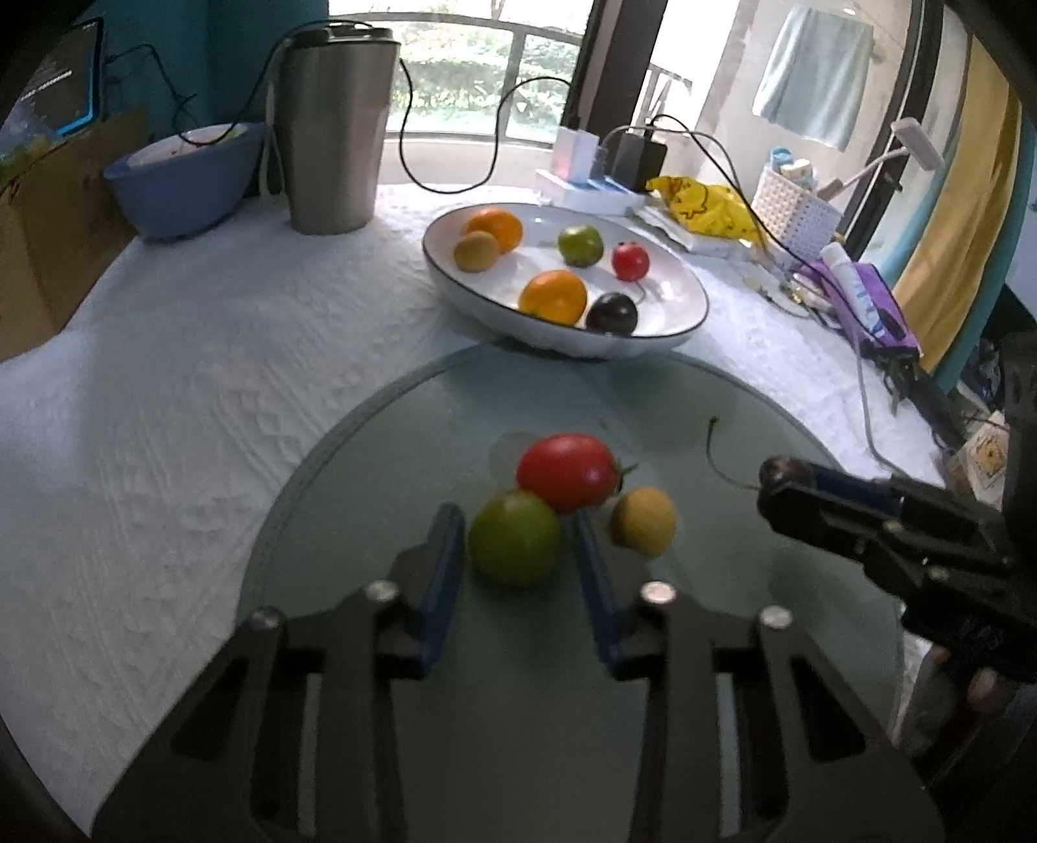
In this photo, the way the white plate at pixel 675,305 must go, left or right, to reach the green fruit at pixel 516,534 is left.
Toward the green fruit at pixel 516,534, the orange at pixel 556,297 must move in the image in this vertical direction: down.
Toward the white plate at pixel 675,305, the green fruit at pixel 516,534 must move in the image in this vertical direction: up.
camera-frame move from the green fruit at pixel 516,534 to the red fruit at pixel 632,261: 8 cm right, 14 cm up and 14 cm forward
Along the camera's depth axis, the green fruit at pixel 516,534 relative to the white plate at pixel 675,305 is closer.
